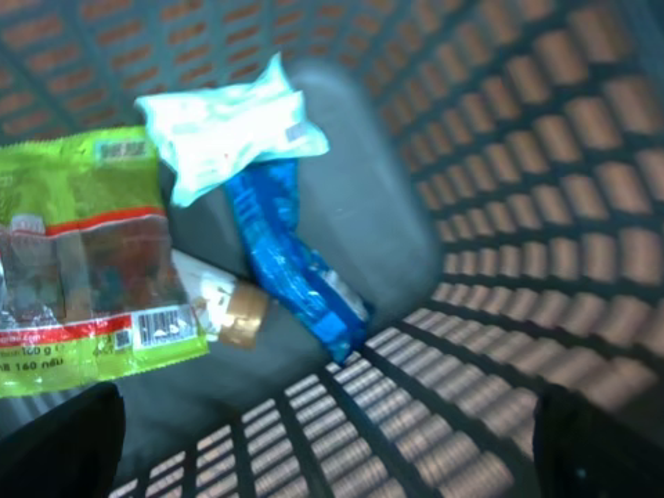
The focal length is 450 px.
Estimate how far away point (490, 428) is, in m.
0.198
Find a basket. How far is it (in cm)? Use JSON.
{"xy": [533, 187], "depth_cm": 26.3}
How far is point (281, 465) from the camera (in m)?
0.250
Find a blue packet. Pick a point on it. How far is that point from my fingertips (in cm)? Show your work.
Where the fingertips would meet: pixel (319, 409), depth ≈ 9.5 cm
Blue packet: pixel (292, 271), depth ≈ 32.2 cm
Ahead = object depth − fingertip depth = 32.2 − 9.5 = 22.7 cm
Right of the fingertips ≈ -2.2 cm
Down from the fingertips ≈ -1.8 cm
Total distance = √(ahead² + right² + down²) = √(22.7² + (-2.2)² + (-1.8)²) = 22.9 cm
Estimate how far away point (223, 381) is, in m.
0.349
